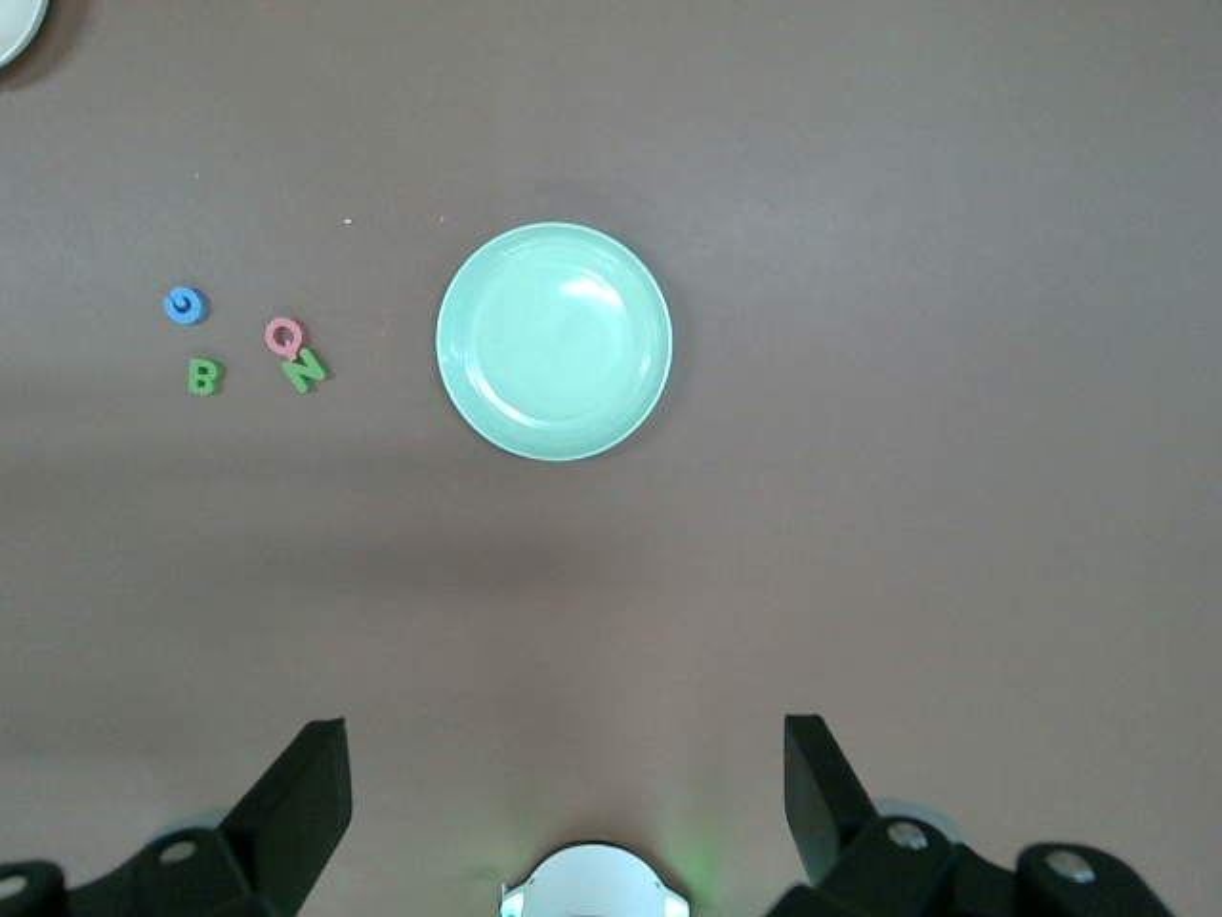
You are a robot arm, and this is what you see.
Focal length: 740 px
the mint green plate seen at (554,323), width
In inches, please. 7.7 inches
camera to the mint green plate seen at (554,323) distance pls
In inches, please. 25.1 inches
